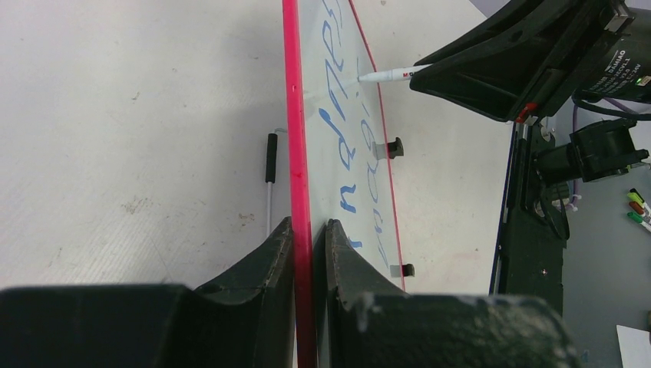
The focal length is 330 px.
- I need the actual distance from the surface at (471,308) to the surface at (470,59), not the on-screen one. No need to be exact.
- 25 cm
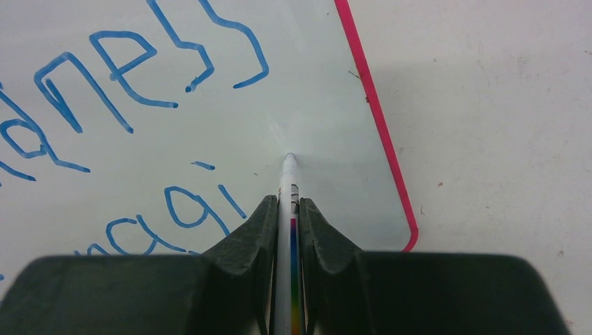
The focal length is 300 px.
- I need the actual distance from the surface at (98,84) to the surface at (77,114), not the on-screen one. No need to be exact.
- 2 cm
